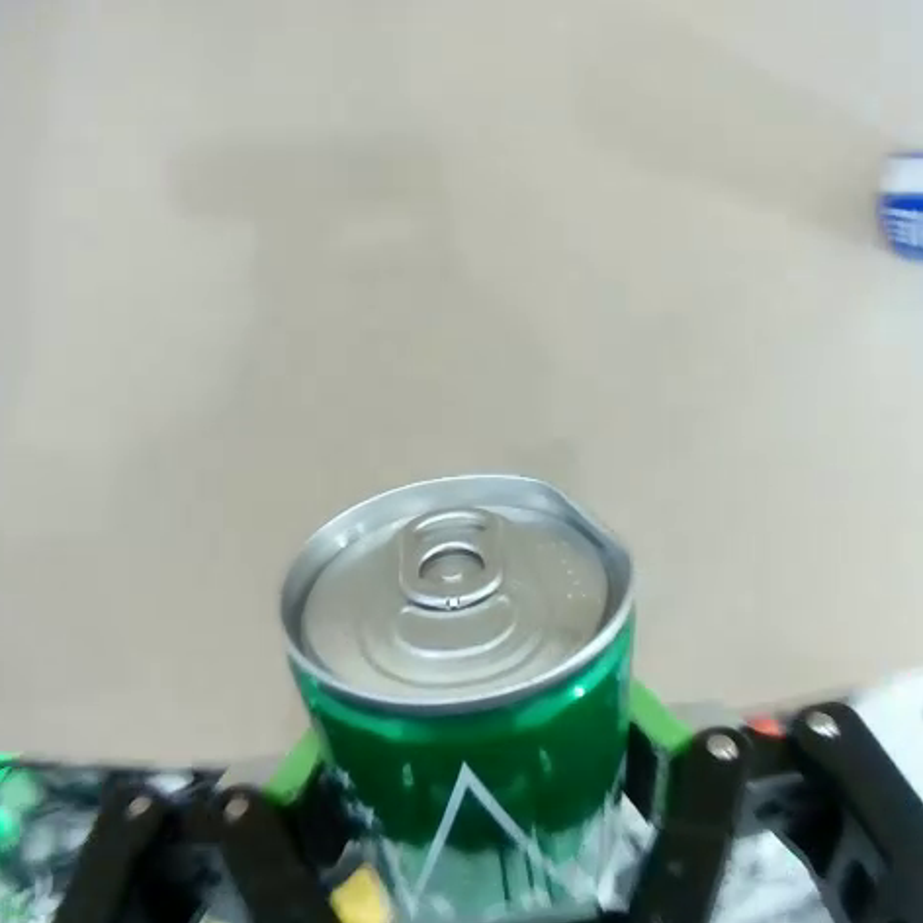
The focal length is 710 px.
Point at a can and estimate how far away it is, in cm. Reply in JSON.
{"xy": [456, 611], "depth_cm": 10.9}
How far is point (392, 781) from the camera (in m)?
0.101
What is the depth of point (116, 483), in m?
0.221
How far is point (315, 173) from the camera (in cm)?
19.7
